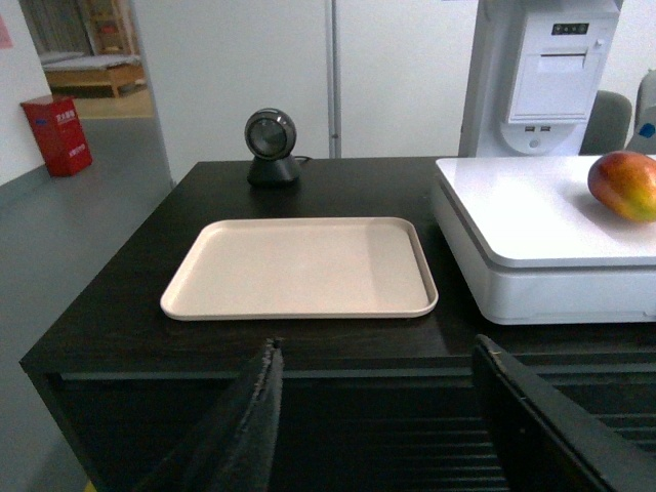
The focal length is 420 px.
1. Say the depth of the point at x=246, y=284. Use centimeters. Number only.
49.0
2. What's the camera depth reading for the point at x=478, y=47 in centimeters? Number only.
63.9
3. Which of these is closer to the viewer: the point at x=566, y=437 or the point at x=340, y=341?
point at x=566, y=437
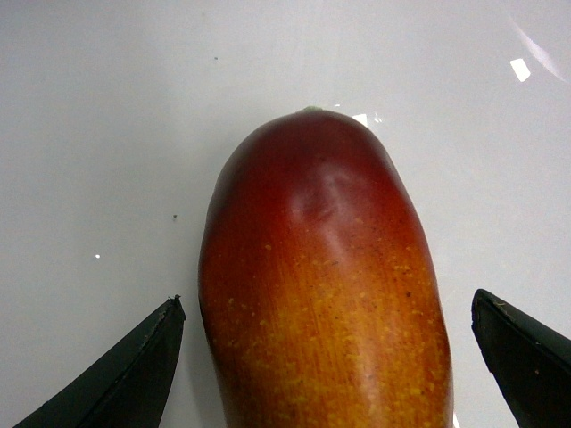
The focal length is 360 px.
4. Say the depth of the point at x=103, y=385. Use centimeters. Number only.
6.8
5. What's the camera depth reading for the point at x=354, y=286 in centimeters? Number only.
7.3
6. Which of these is closer to the viewer: the point at x=510, y=279 or the point at x=508, y=328?
point at x=508, y=328
